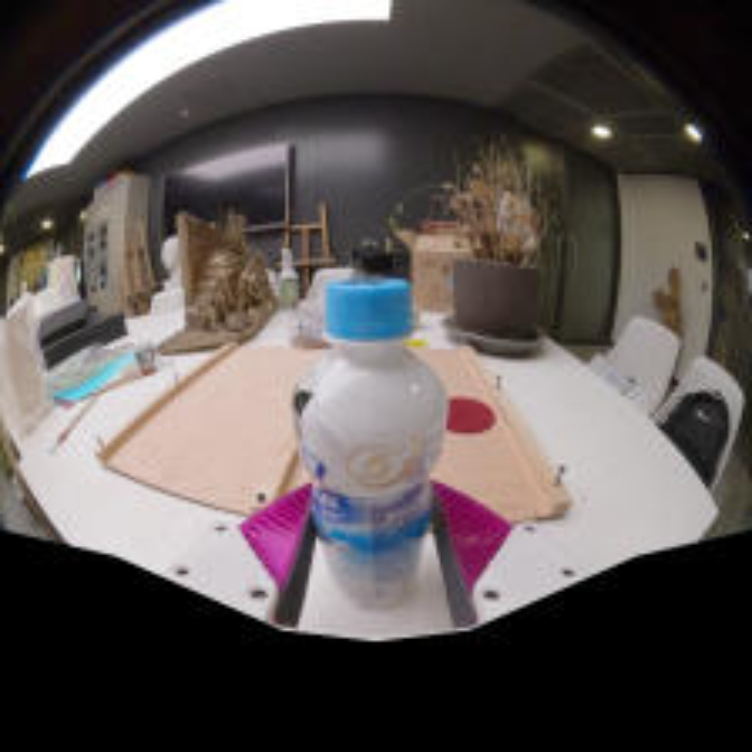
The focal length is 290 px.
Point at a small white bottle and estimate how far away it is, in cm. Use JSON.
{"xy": [370, 417], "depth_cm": 8.6}
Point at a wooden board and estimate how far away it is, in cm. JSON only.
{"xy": [223, 438], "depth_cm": 33.6}
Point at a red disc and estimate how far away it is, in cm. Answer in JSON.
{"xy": [464, 417], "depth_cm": 38.5}
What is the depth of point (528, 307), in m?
0.592
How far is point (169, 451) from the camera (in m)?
0.297
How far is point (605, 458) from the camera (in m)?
0.285
